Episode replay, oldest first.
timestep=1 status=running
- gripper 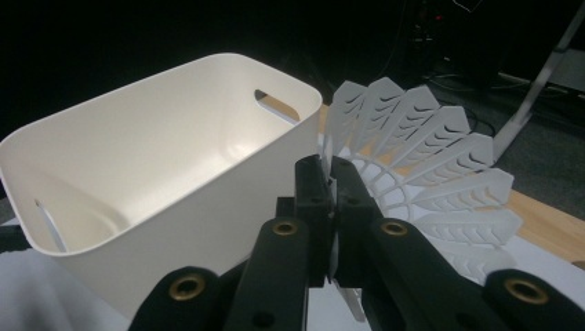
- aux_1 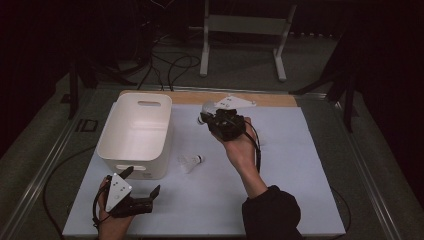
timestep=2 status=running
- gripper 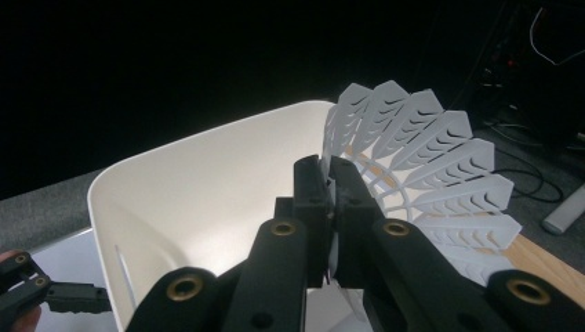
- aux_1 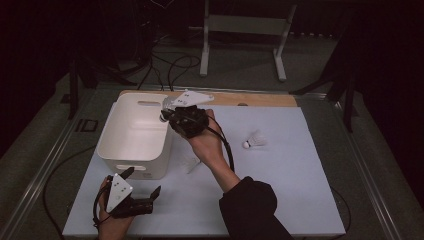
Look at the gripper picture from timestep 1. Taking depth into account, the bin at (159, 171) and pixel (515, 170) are 140.9 centimeters apart.
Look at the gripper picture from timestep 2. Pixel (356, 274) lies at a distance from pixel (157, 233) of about 29.5 centimeters.
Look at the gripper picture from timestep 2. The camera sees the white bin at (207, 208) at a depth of 34.9 centimeters.
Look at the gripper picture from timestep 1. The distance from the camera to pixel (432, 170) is 16.4 centimeters.
